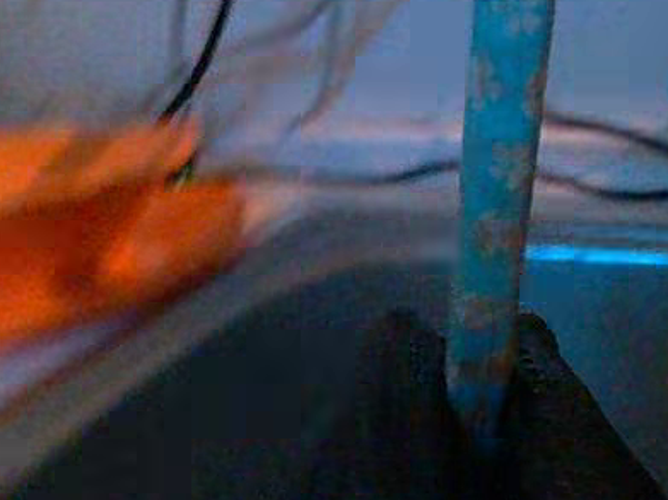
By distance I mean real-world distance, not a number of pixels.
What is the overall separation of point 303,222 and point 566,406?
0.350 meters

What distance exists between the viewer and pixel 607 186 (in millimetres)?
382

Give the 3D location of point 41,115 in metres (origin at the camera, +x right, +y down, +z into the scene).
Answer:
(-0.229, -0.105, 0.574)

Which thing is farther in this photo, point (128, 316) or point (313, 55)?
point (313, 55)

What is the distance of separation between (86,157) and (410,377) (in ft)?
1.257

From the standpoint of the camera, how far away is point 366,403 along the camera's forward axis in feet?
0.229

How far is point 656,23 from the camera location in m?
0.344

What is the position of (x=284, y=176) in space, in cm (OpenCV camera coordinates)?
(-3.4, -5.1, 48.8)

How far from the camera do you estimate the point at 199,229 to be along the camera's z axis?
37.2 cm

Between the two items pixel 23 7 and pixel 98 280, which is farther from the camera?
pixel 23 7

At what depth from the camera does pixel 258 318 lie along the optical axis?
13.08 inches

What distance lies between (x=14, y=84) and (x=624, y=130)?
467 mm

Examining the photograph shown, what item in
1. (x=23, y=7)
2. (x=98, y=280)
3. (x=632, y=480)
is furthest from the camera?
(x=23, y=7)

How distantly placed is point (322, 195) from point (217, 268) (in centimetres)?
11.0

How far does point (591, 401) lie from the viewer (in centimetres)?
7.0

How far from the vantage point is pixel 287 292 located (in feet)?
1.134

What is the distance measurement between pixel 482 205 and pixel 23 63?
57.6cm

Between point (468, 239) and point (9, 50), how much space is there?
0.584 meters

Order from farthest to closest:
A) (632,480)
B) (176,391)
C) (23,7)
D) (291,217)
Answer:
(23,7)
(291,217)
(176,391)
(632,480)

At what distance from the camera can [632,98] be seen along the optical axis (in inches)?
14.33

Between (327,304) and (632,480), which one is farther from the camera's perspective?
(327,304)

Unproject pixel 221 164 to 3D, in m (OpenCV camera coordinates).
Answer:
(-0.082, -0.062, 0.515)

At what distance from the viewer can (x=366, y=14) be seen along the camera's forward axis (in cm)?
42.2
